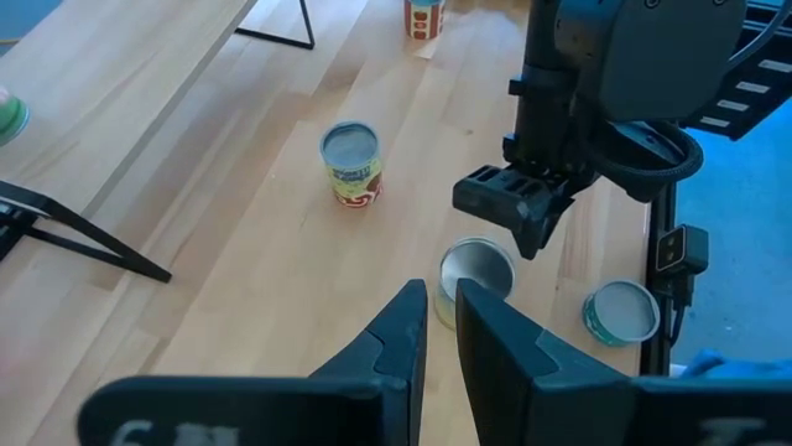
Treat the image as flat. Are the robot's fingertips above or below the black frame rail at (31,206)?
below
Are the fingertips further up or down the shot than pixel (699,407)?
up
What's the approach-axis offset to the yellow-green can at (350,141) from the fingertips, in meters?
0.350 meters
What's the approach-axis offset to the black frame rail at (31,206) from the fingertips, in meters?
0.183 meters
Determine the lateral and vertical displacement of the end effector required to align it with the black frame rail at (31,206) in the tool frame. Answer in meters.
0.282 meters to the left; 0.030 meters down
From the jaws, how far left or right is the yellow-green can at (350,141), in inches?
2.5 inches to the left
